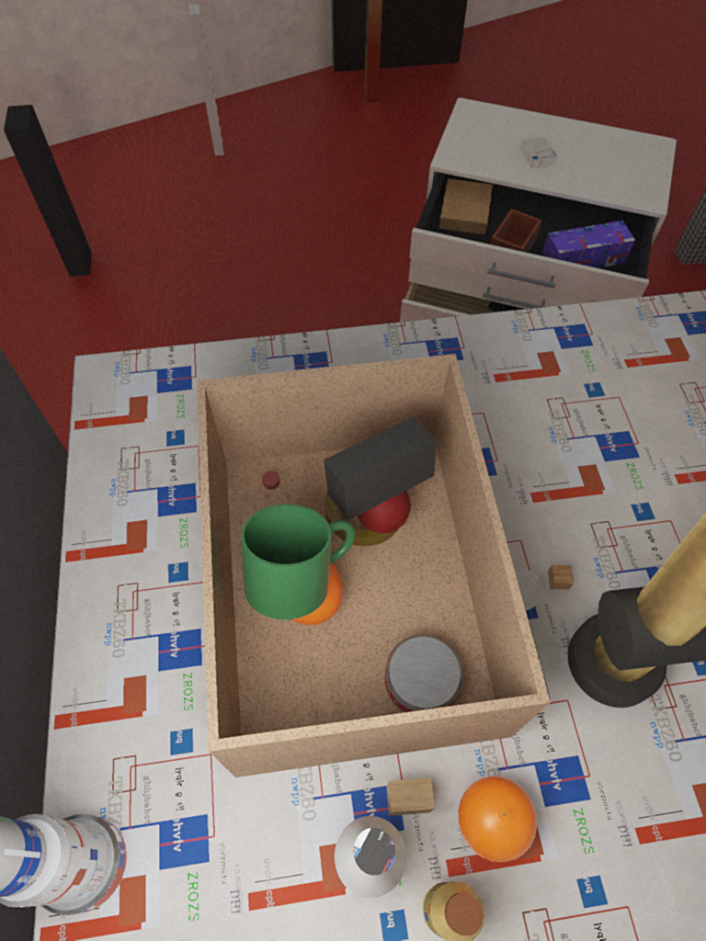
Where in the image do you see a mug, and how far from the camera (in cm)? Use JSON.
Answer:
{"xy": [289, 545], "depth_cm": 77.5}

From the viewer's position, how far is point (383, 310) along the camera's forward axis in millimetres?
2205

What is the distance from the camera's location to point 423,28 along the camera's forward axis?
2.766 meters

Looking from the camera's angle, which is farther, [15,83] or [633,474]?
[15,83]

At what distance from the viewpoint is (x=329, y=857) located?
0.706 metres

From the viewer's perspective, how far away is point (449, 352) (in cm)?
104.2

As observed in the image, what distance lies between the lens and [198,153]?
8.502ft

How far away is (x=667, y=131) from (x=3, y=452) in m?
2.717

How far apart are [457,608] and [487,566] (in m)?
0.109

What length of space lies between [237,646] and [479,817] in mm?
318

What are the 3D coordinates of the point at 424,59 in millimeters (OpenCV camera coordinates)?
(292, -1684, 2873)

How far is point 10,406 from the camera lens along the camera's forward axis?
3.357ft

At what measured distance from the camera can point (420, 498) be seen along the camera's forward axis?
2.994 feet

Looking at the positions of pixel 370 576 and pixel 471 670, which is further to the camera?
pixel 370 576

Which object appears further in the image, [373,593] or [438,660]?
[373,593]

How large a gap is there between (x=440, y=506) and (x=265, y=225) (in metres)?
1.782

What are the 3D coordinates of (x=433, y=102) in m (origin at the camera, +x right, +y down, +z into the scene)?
(0.317, -1.451, 2.767)

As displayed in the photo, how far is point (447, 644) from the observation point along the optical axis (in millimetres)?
781
